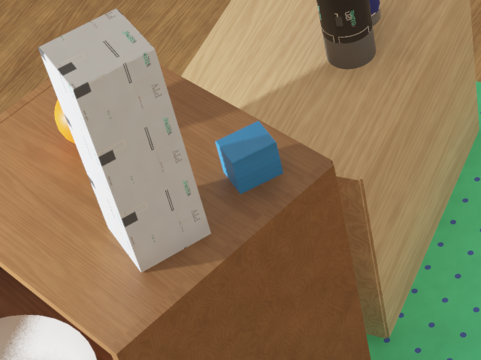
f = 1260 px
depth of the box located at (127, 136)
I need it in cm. 99 cm.
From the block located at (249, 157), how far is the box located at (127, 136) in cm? 15 cm.
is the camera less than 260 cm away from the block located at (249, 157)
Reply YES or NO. YES.
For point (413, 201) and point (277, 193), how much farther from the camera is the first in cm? 44 cm.
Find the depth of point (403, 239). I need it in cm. 154 cm.
